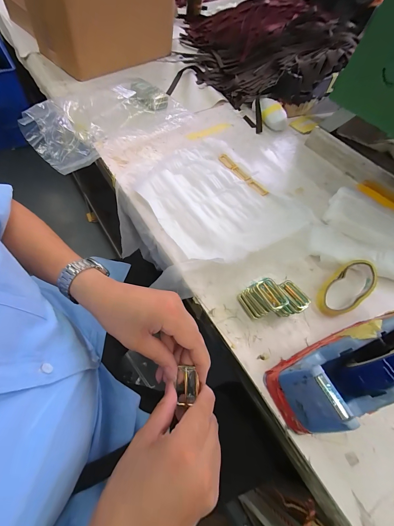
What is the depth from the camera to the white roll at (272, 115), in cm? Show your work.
Edges: (273, 99), (273, 131)
Actual size across the line of sight ≈ 8.5 cm
Apparent size = 131 - 99 = 32 px
Focal length ≈ 240 px
Depth = focal length · actual size / apparent size = 240 · 8.5 / 32 = 63.8 cm
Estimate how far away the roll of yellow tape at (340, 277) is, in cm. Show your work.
Edges: (320, 312), (372, 264)
Actual size across the line of sight ≈ 11.3 cm
Apparent size = √((372 - 320)² + (312 - 264)²) = 71 px
Depth = focal length · actual size / apparent size = 240 · 11.3 / 71 = 38.2 cm
